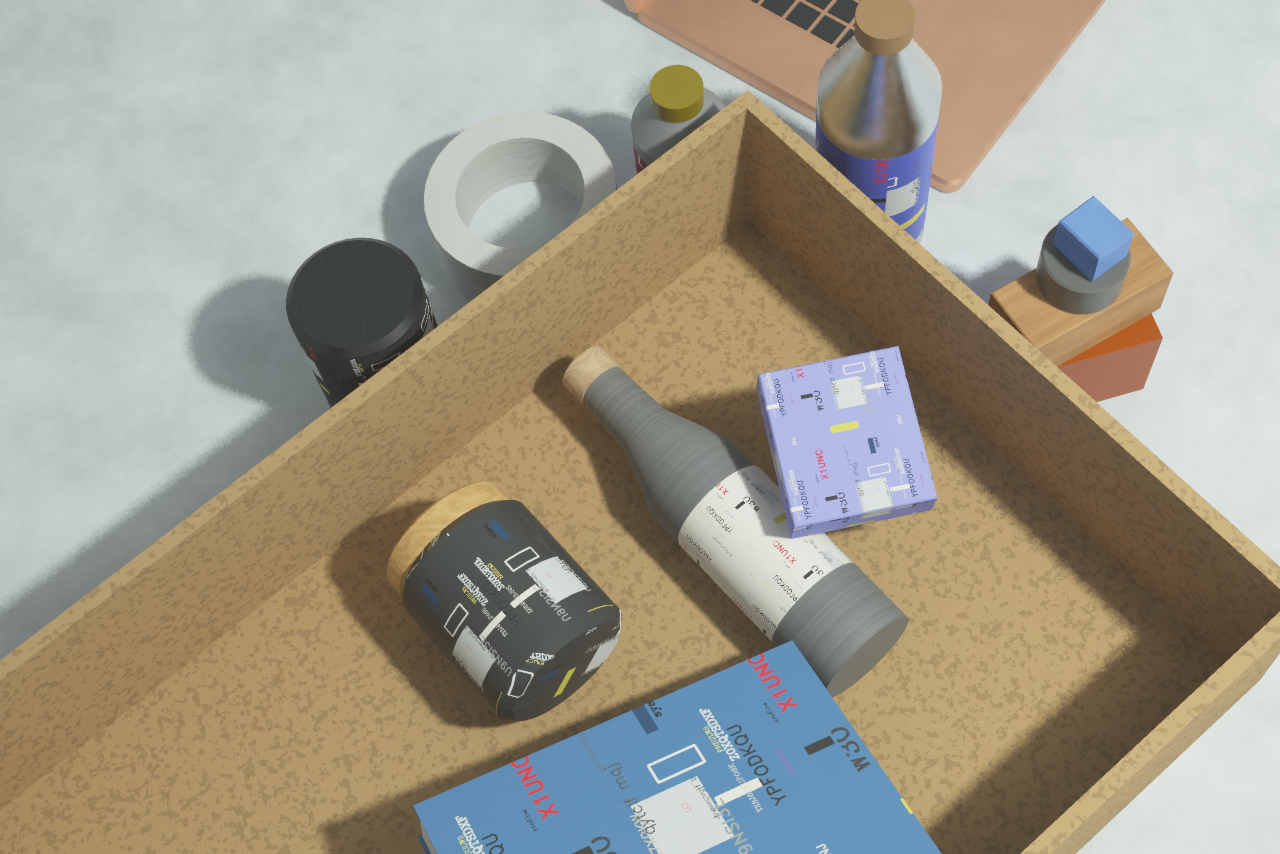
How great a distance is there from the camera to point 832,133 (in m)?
1.005

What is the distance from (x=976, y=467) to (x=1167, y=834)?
0.728 feet

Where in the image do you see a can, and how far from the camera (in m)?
(356, 311), 0.999 m

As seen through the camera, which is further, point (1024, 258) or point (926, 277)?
point (1024, 258)

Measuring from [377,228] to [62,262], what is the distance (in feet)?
0.640

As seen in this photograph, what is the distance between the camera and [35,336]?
3.721 ft

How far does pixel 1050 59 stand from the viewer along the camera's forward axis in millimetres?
1156

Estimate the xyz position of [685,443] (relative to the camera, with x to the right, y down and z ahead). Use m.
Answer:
(0.024, 0.009, 1.008)

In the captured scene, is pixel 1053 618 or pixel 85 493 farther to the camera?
pixel 85 493

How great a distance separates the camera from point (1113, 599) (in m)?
1.014

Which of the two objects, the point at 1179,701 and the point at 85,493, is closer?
the point at 1179,701

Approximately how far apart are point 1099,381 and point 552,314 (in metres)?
0.305

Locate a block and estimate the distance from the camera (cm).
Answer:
(1093, 238), 94.1 cm

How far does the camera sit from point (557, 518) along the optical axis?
1057mm

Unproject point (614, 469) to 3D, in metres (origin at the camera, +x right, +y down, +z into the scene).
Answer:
(-0.014, 0.024, 1.067)

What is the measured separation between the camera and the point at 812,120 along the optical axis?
116.3 centimetres

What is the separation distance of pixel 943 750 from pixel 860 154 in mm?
318

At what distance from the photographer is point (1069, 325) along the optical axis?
3.201ft

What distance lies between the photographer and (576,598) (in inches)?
37.55
